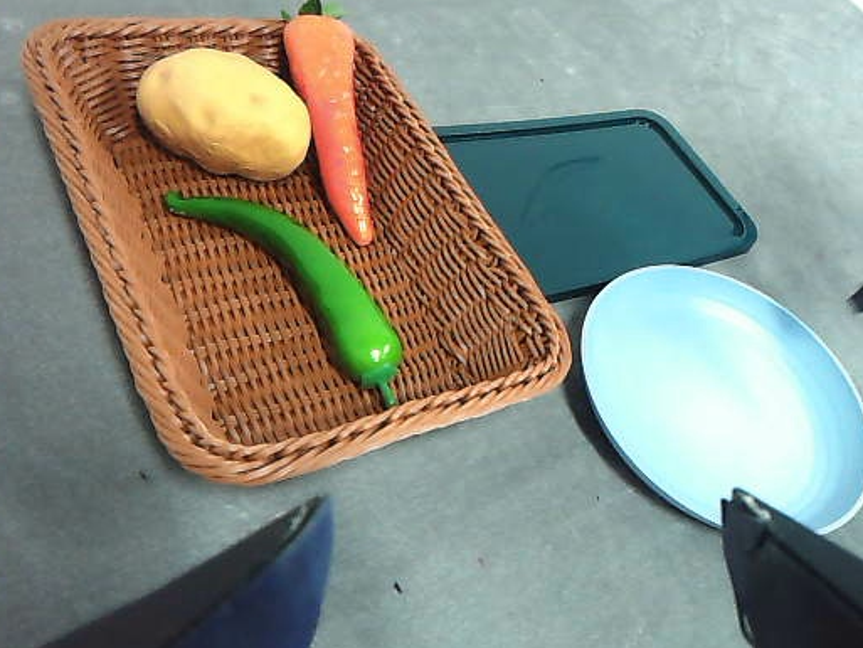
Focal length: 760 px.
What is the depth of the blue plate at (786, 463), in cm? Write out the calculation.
Real size: about 20.0 cm
Opposite edges: (607, 286), (845, 524)
Size in the image = sqrt((845 - 607)^2 + (524 - 286)^2) = 337 px
Depth = focal length * real size / size in the image = 760 * 20.0 / 337 = 45.1 cm
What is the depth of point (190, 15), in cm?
55.3
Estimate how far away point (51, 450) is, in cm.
34.0
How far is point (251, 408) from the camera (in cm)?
37.2
